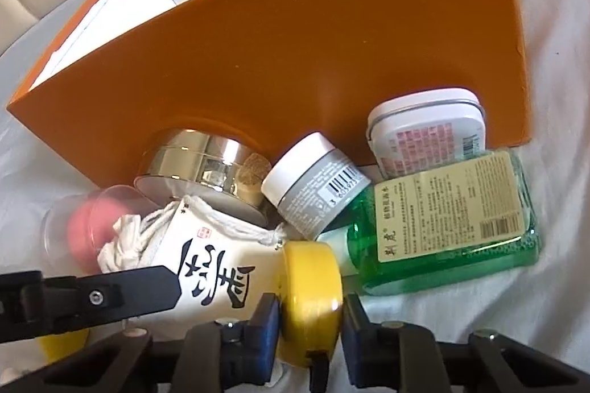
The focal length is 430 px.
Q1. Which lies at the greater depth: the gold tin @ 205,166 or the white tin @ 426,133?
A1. the gold tin

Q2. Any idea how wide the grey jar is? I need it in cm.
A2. about 3.7 centimeters

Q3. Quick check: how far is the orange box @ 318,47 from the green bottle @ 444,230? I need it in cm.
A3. about 8.4 centimeters

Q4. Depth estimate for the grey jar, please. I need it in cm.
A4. about 17.5 centimeters

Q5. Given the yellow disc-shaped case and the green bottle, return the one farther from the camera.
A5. the green bottle

